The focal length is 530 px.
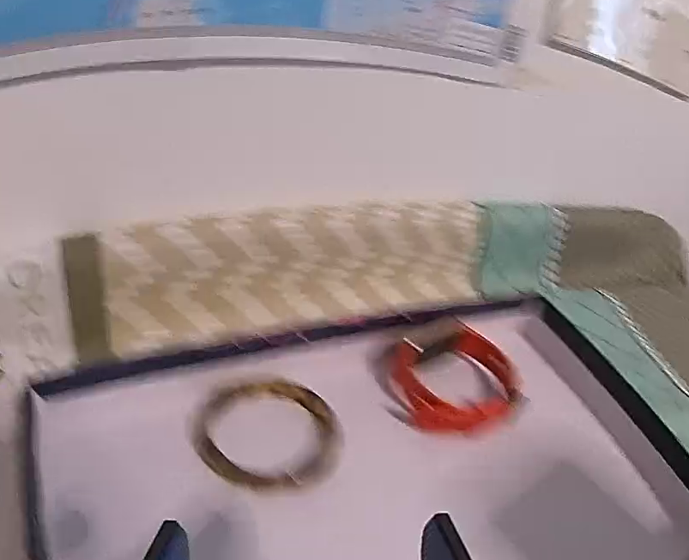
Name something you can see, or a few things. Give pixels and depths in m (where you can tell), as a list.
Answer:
- orange watch (453,376): 0.285 m
- tray (570,501): 0.226 m
- bangle (269,440)

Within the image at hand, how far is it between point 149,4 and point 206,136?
86mm

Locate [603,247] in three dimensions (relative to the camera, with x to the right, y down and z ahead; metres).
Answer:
(0.257, -0.044, 0.482)

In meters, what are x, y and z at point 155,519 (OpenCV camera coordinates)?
(-0.075, 0.092, 0.182)

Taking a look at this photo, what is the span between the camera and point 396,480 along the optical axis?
220 mm

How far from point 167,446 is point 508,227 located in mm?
313

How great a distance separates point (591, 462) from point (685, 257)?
0.40 meters

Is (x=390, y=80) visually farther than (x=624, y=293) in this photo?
No

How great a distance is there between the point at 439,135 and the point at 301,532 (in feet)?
0.92

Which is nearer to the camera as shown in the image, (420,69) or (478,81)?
(420,69)

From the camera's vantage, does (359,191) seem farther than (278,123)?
Yes

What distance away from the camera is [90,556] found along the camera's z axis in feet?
0.53

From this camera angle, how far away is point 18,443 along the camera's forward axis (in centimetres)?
19.6

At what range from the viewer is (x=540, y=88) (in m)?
0.38

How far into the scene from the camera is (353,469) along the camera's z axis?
0.723 feet

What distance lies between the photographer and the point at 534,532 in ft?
0.68

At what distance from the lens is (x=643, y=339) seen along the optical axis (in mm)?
368

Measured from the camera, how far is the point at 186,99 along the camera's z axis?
272mm
